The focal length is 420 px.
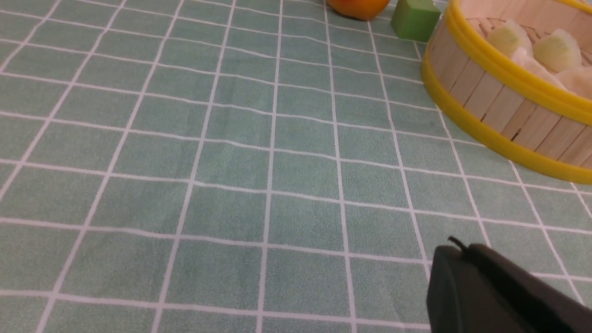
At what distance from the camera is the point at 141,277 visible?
0.21 m

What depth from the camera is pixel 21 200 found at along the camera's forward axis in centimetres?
22.9

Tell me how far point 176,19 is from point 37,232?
0.24 metres

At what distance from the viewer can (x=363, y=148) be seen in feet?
1.02

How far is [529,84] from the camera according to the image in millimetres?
302

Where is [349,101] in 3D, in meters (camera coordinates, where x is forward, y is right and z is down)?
(0.350, 0.043, -0.059)

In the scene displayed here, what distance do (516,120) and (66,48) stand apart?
0.35m

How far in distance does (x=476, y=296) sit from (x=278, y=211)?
173mm

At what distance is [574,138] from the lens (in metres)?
0.31

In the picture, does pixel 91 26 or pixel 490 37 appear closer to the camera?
pixel 91 26

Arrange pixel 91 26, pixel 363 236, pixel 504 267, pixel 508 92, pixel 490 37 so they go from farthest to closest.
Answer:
1. pixel 490 37
2. pixel 91 26
3. pixel 508 92
4. pixel 363 236
5. pixel 504 267

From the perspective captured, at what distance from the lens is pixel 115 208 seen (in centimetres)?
23.6

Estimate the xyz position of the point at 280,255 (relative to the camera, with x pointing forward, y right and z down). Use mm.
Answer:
(235, -10, 47)

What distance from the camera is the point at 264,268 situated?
0.748 ft

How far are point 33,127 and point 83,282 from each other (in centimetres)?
12.0

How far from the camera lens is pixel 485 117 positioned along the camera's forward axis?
334 millimetres

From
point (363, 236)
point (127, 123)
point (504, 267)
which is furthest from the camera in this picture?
point (127, 123)

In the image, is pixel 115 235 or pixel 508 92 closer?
pixel 115 235

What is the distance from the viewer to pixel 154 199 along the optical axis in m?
0.24

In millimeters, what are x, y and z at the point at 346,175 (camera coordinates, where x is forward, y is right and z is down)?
(289, 34, 2)

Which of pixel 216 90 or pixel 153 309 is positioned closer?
pixel 153 309

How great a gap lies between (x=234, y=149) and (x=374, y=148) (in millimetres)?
105

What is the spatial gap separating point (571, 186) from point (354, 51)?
0.22 metres
